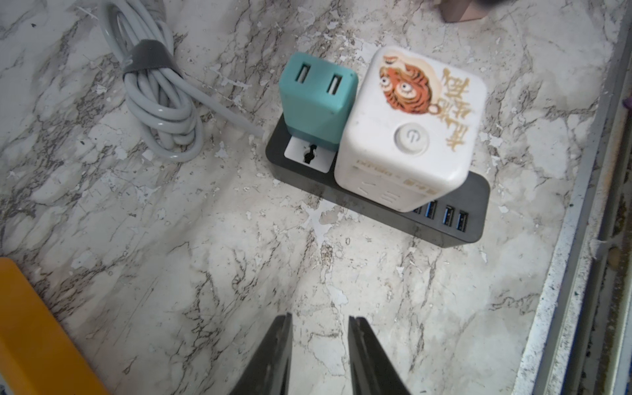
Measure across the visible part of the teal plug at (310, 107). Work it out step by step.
Actual span ≈ 4.7 cm
Edges: (300, 138), (327, 61)
Span in pixels = √((327 − 300)² + (138 − 61)²) = 82 px
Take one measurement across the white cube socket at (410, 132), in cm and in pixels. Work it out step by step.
Actual span ≈ 5.5 cm
Edges: (351, 111), (472, 155)
Span in pixels = √((472 − 351)² + (155 − 111)²) = 129 px
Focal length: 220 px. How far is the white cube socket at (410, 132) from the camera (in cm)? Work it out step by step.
Distance from the camera = focal length × actual span / span in pixels = 220 × 5.5 / 129 = 9.4 cm
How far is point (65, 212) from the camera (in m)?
0.174
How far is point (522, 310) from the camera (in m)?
0.168
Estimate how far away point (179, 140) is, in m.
0.182
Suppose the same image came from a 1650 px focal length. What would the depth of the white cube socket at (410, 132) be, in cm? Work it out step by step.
Distance from the camera = focal length × actual span / span in pixels = 1650 × 5.5 / 129 = 70.3 cm
